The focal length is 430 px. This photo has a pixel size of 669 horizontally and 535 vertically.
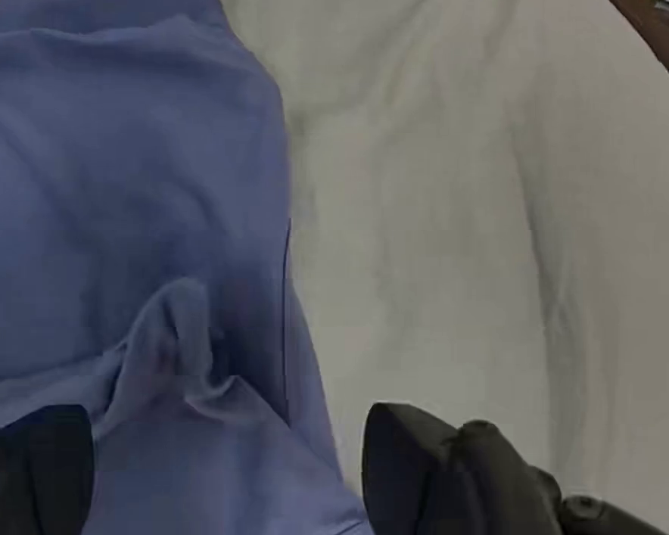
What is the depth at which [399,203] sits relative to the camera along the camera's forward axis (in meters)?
0.21

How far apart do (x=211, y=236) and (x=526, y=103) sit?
21.4 cm

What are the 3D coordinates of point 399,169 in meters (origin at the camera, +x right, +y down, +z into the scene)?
(0.034, -0.049, 0.217)

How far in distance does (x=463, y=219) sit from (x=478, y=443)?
147 millimetres

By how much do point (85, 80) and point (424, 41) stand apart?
0.21 metres

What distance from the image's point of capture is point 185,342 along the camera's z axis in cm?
15.5

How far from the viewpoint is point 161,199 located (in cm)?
18.2

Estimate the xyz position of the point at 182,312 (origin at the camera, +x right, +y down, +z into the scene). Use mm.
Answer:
(-58, 18, 157)

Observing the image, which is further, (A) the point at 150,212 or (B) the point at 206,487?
(A) the point at 150,212

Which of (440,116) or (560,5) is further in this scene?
(560,5)

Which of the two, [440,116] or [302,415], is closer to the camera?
[302,415]

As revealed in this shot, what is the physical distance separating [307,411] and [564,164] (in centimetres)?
20.4

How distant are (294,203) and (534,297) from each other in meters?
0.13

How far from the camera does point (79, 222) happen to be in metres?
0.18

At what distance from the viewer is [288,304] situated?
174 millimetres

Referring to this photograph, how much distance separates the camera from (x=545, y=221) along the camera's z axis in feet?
0.73

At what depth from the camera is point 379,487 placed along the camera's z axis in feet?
0.35

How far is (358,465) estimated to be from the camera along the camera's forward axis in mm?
168

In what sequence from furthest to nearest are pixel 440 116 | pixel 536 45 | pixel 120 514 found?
pixel 536 45 > pixel 440 116 > pixel 120 514

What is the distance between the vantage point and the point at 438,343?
0.19 metres

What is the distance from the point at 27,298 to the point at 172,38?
0.16m

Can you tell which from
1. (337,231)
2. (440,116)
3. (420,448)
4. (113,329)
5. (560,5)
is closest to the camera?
(420,448)

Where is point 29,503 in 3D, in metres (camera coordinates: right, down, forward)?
(-0.056, 0.049, 0.062)
